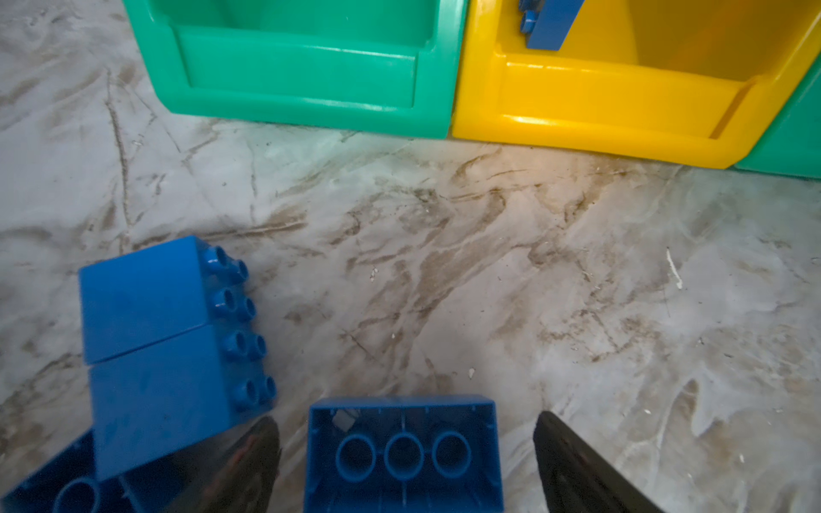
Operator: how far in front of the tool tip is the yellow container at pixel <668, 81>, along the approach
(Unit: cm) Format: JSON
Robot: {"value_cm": 6.2}
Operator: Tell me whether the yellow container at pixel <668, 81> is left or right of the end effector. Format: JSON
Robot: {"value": "right"}
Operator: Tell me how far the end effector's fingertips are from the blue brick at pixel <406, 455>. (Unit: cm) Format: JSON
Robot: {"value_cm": 0.7}
